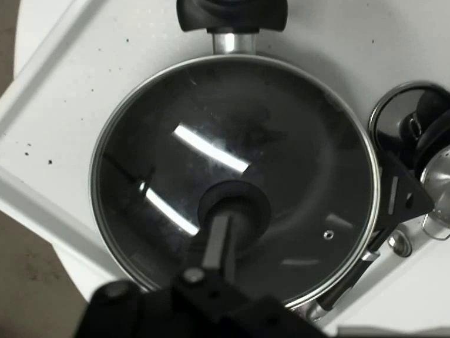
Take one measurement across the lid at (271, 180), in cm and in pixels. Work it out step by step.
Physical size: about 24.1 cm
Endpoints: (94, 157), (377, 194)
Size in pixels = sqrt((377 - 94)^2 + (194 - 157)^2) = 285 px
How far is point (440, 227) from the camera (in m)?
0.472
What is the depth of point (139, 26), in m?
0.422
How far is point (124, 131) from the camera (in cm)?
38.3
